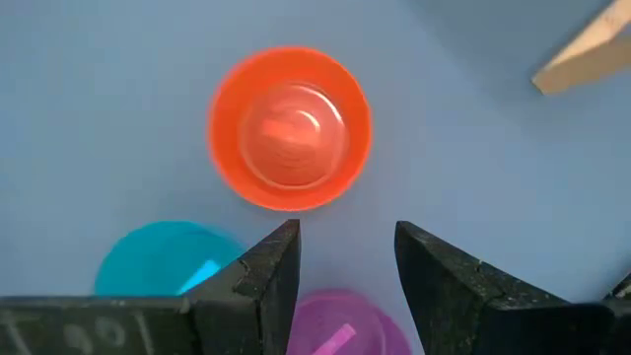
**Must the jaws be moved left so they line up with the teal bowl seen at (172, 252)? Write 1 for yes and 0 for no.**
1

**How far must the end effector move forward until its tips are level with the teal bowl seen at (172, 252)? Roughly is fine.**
~12 cm

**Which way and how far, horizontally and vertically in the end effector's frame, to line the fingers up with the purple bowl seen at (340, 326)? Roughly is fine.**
1 cm to the right, 15 cm down

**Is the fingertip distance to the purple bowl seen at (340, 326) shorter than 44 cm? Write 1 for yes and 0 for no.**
1

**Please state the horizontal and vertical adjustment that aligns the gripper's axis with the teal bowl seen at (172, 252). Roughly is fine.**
13 cm to the left, 9 cm down

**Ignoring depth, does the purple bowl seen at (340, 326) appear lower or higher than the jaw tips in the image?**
lower

